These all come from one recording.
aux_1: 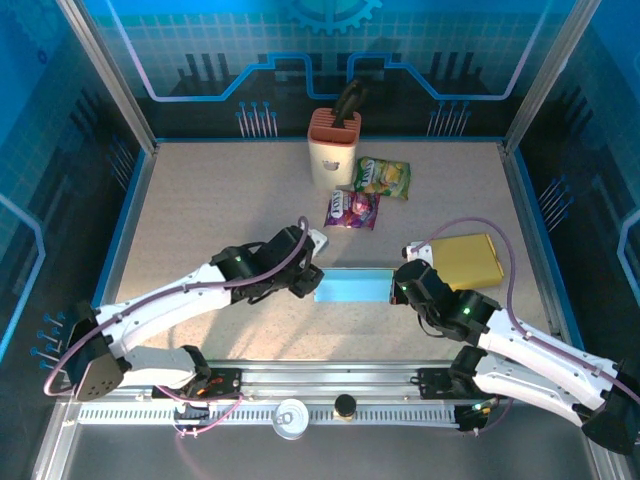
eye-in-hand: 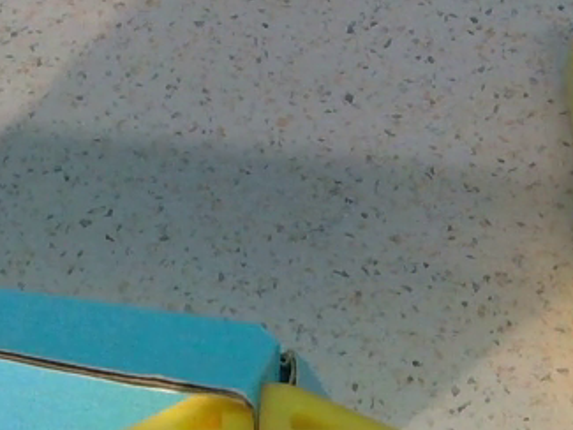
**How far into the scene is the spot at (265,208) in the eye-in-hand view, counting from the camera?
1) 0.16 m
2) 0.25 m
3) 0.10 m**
2) 0.25 m

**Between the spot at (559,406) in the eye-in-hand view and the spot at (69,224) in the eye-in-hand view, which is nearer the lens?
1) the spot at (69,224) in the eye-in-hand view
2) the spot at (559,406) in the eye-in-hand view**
2) the spot at (559,406) in the eye-in-hand view

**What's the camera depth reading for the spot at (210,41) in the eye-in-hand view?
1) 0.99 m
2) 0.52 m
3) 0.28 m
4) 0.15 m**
3) 0.28 m

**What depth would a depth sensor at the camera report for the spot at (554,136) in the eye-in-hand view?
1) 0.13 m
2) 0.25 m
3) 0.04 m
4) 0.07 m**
2) 0.25 m

